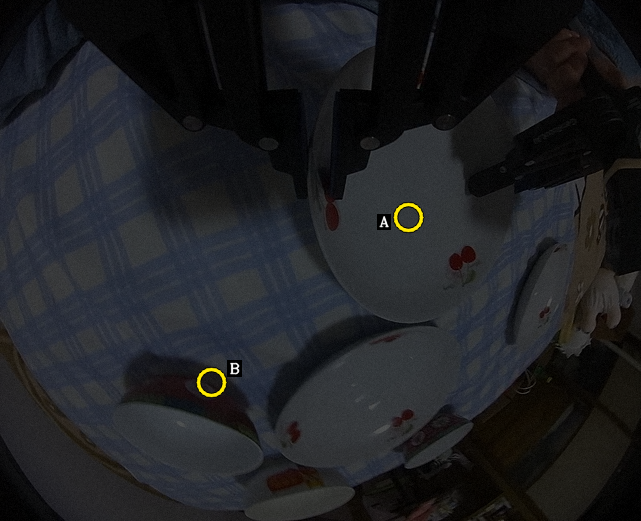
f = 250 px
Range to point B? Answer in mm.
152mm
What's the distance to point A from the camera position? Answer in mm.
161mm
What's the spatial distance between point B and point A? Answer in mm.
185mm
